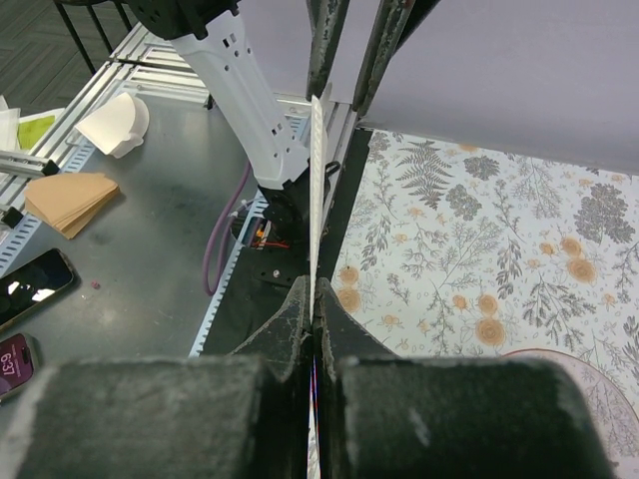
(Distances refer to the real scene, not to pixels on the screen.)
So how far is the point at (354, 236) from the point at (281, 177)? Reply in plain English.
Just about 20 cm.
The point at (354, 236) is less than 90 cm from camera, true?
Yes.
How far from the camera would you say the point at (287, 285) is? Reply in plain English.
I'd estimate 57 cm.
How far is the point at (61, 398) from me, looking through this camera? Reply in plain English.
3 cm, roughly.
